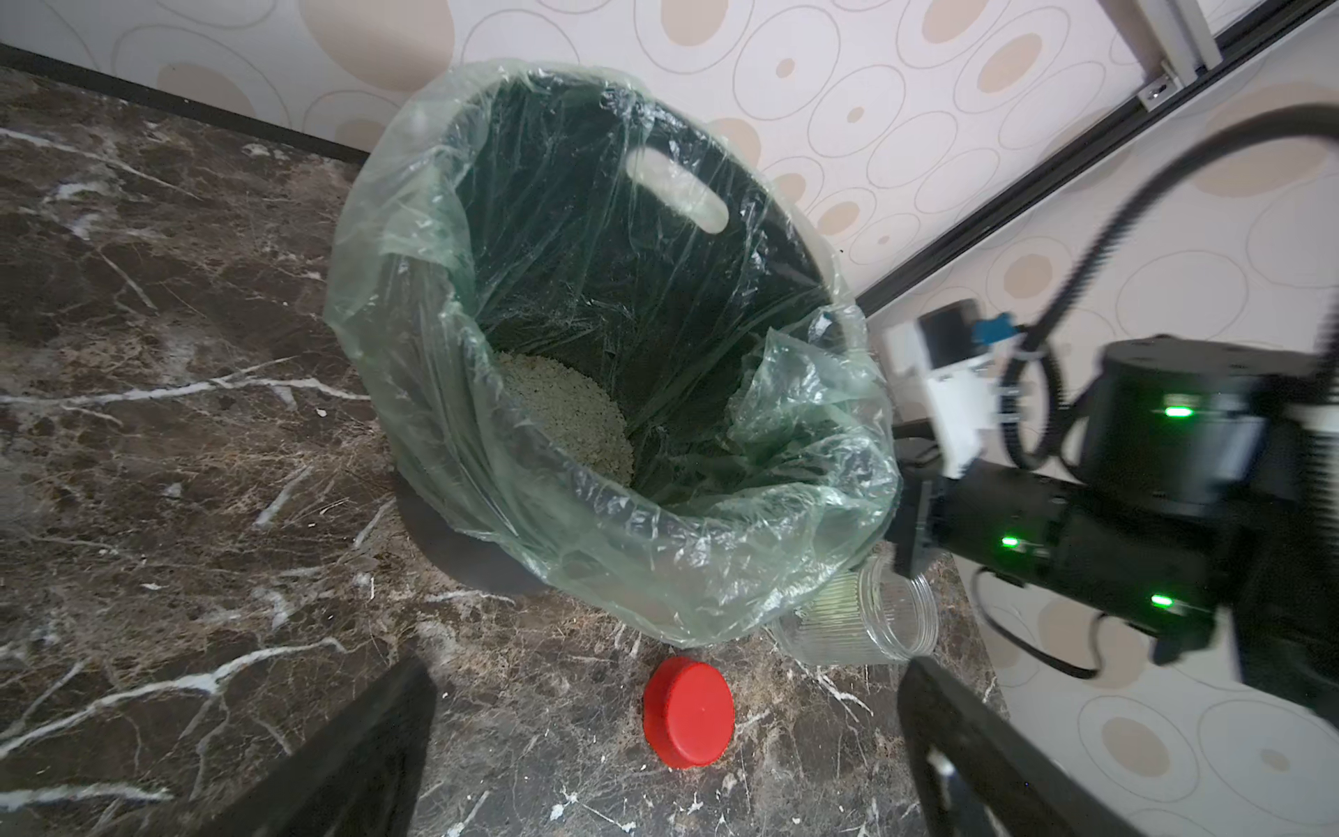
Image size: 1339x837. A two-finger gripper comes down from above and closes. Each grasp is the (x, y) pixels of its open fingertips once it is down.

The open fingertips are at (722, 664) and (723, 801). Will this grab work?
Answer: No

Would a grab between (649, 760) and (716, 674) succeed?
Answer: Yes

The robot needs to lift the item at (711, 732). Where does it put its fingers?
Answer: [[677, 784], [686, 645]]

